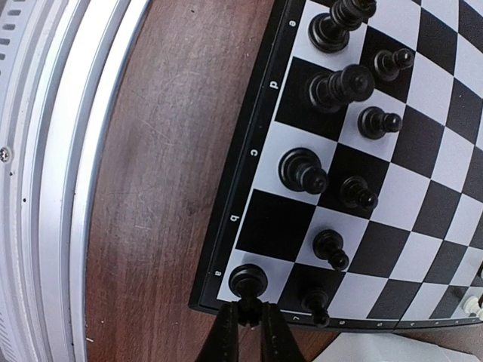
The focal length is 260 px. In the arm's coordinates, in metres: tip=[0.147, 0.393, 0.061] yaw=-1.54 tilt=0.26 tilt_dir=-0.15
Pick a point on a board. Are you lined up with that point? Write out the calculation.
Board: at (413, 249)
Going straight down, the gripper lands at: (249, 316)
Offset right in the picture ≈ 0.099 m
Offset up in the picture ≈ 0.006 m
Picture right, in the arm's axes = (cos(yaw), sin(yaw)) = (cos(-1.54), sin(-1.54)) = (0.031, -1.000)
Picture up, in the arm's axes = (-sin(yaw), cos(yaw)) = (1.000, 0.031)
Move = offset right * picture right + offset up * picture up = 0.099 * (0.031, -1.000) + 0.006 * (1.000, 0.031) = (0.009, -0.099) m
Target = tip + move = (0.147, 0.393) + (0.009, -0.099) = (0.156, 0.294) m
Distance to move = sqrt(0.009^2 + (-0.099)^2) = 0.099 m
Lined up (within 0.02 m)? 0.099 >= 0.02, so no
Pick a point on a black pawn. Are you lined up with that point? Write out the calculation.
Black pawn: at (374, 124)
Going straight down, the gripper lands at: (249, 316)
Offset right in the picture ≈ 0.057 m
Offset up in the picture ≈ 0.075 m
Picture right, in the arm's axes = (cos(yaw), sin(yaw)) = (cos(-1.54), sin(-1.54)) = (0.031, -1.000)
Picture up, in the arm's axes = (-sin(yaw), cos(yaw)) = (1.000, 0.031)
Move = offset right * picture right + offset up * picture up = 0.057 * (0.031, -1.000) + 0.075 * (1.000, 0.031) = (0.077, -0.055) m
Target = tip + move = (0.147, 0.393) + (0.077, -0.055) = (0.224, 0.338) m
Distance to move = sqrt(0.077^2 + (-0.055)^2) = 0.095 m
Lined up (within 0.02 m)? 0.095 >= 0.02, so no
